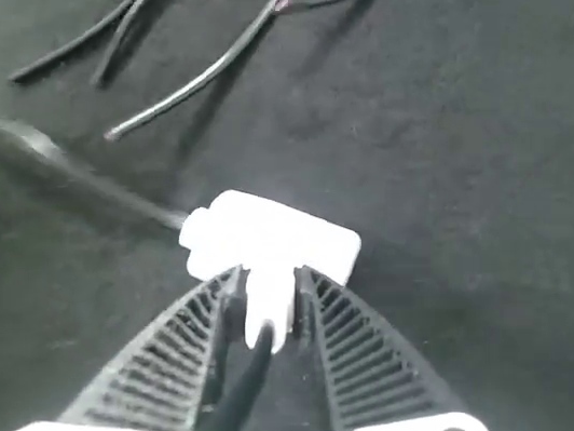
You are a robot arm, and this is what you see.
What depth would a depth sensor at the camera report for the spot at pixel (261, 46) in m? -> 0.189 metres
Has the spot at pixel (35, 293) got more than 0.4 metres of space between it and the camera? Answer yes or no. -> no
Need depth of the spot at pixel (26, 403) from the camera. Answer in m. -> 0.164 metres
Which is the more faraway one, the spot at pixel (365, 125) or the spot at pixel (278, 224)? -> the spot at pixel (365, 125)
Depth to the spot at pixel (200, 79), please. Answer in m. -> 0.184 metres
What distance separates the spot at pixel (413, 179) from the camera in m? -> 0.172 metres
In three-dimensional space, how far apart are the spot at pixel (261, 46) and the spot at pixel (413, 179) in m? -> 0.077 metres
